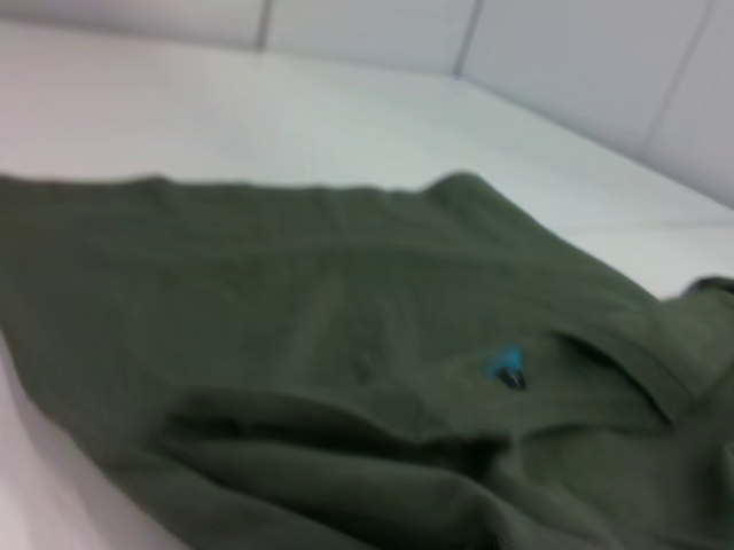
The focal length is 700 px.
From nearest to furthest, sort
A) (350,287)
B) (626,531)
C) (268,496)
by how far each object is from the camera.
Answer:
(268,496) → (626,531) → (350,287)

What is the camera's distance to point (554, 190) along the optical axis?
0.749 m

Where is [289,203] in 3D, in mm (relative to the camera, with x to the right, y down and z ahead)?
(-52, -57, 522)

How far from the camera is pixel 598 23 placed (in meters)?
1.050

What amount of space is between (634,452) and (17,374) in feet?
0.932

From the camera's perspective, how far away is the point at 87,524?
0.239m

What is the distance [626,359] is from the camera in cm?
39.6

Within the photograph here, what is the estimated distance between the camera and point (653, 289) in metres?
0.570

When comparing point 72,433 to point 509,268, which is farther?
point 509,268

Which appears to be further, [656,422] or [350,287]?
[350,287]

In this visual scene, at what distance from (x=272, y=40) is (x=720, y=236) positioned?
2.184 feet

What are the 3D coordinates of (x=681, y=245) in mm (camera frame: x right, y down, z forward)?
(317, -33, 694)

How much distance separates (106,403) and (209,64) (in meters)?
0.625

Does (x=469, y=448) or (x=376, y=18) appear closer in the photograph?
(x=469, y=448)

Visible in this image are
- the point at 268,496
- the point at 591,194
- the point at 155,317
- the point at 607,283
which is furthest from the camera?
the point at 591,194

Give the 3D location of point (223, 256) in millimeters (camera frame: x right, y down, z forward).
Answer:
(-83, -14, 425)

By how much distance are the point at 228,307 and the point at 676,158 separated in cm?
81.2

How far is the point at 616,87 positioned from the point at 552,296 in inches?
26.13

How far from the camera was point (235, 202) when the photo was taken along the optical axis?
19.68 inches

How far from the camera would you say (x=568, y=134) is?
1018mm

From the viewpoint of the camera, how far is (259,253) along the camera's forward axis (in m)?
0.441

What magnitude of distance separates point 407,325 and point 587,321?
13.8 centimetres

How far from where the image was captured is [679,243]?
2.295 ft
